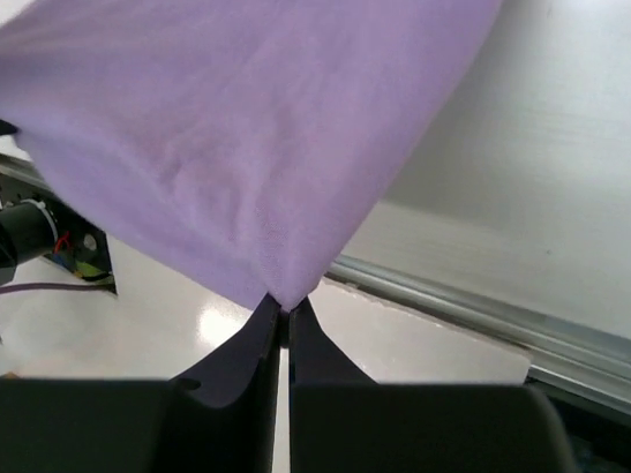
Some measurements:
What's the depth to the spot at pixel <453, 351> in centimetres? Tell me briefly.
That's 31.5cm.

Between the spot at pixel <502, 243> and the spot at pixel <246, 39>, which is further from where the shot was taken? Tell me briefly.
That's the spot at pixel <502, 243>.

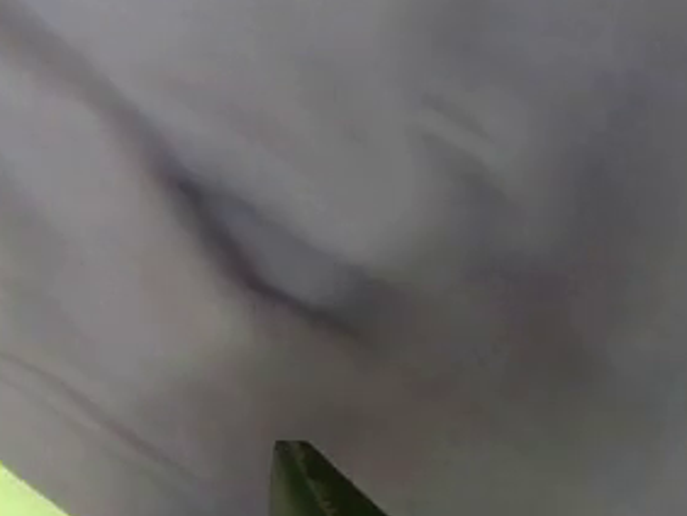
What's the depth to the spot at pixel <208, 439> in centimetres? Tell me briefly.
That's 23.4cm.

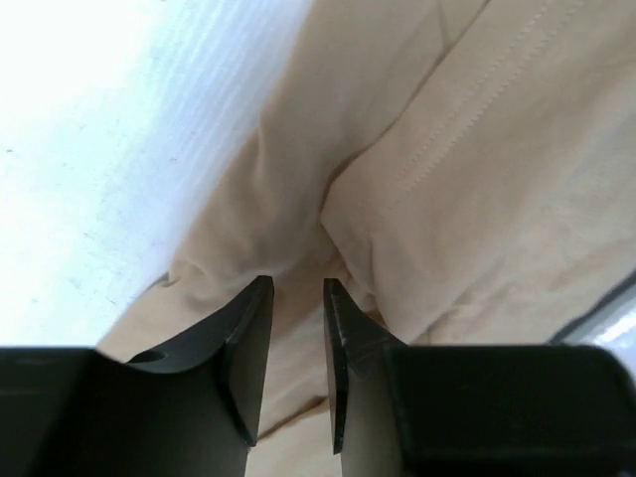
What's the depth to the spot at pixel <277, 55> in centimetres? Tell me briefly.
That's 12.8cm.

